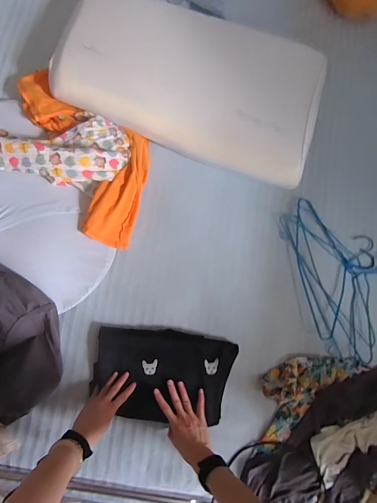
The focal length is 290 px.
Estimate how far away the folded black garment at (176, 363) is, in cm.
67.4
